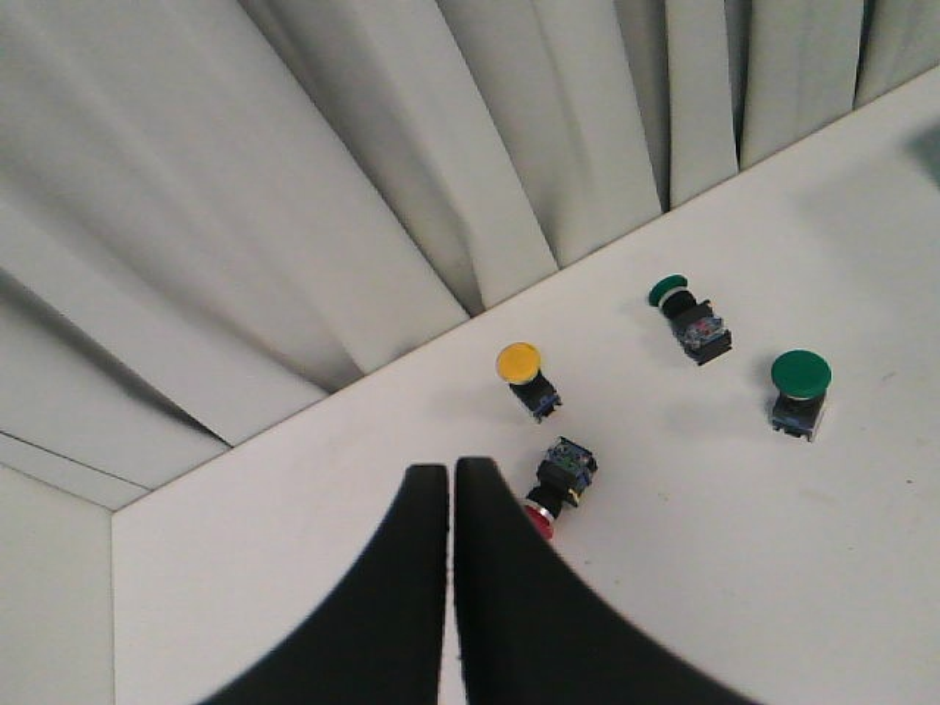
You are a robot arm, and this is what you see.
**Question:** To guide a person at the camera from the yellow cap located at (517, 363) to the green-capped button located at (801, 373), do I say go left or right?
**Answer:** right

**Question:** Compared with the left side of the image, does the right side show more or less of the green-capped button located at (801, 373)?
**Answer:** more

